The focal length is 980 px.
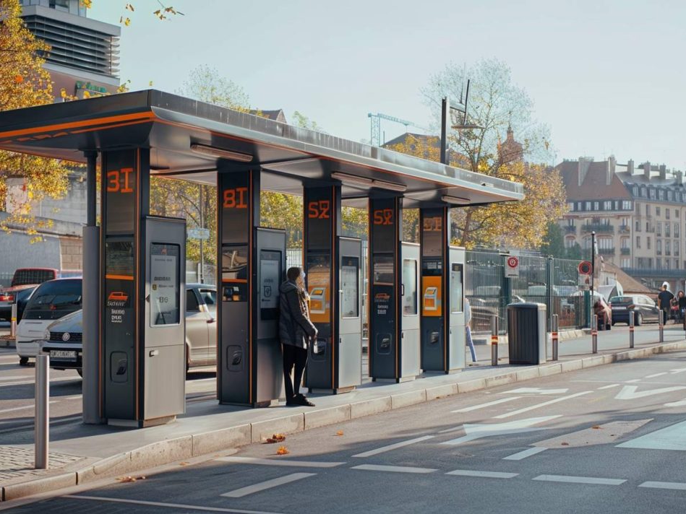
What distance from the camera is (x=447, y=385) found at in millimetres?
15727

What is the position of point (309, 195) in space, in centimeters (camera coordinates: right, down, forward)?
(-49, -90, 1445)

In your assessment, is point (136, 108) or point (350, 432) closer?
point (136, 108)

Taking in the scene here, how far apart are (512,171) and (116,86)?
35369mm

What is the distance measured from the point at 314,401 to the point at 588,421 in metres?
3.66

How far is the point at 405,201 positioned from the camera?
57.0ft

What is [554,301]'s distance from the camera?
110 ft

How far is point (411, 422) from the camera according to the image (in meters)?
12.2

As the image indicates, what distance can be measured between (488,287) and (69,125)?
845 inches

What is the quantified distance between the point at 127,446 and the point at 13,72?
17.6 meters

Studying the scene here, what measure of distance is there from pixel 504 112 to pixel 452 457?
3664 cm

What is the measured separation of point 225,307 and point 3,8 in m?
16.7

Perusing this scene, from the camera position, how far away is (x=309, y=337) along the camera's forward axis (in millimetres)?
12740

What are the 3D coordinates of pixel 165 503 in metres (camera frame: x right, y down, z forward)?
(-1.37, 1.91, 7.61)

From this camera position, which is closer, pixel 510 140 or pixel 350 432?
pixel 350 432

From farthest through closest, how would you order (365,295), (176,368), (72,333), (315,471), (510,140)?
(510,140), (365,295), (72,333), (176,368), (315,471)

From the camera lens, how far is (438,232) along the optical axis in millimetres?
17602

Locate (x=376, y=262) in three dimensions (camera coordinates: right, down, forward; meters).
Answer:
(0.54, 0.09, 16.08)

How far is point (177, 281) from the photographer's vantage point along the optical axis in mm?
11241

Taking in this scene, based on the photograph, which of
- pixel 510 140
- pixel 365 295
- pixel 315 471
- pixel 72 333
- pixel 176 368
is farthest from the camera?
pixel 510 140

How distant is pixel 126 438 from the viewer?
1004 centimetres

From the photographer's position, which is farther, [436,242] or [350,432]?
[436,242]

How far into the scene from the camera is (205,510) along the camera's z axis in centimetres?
730
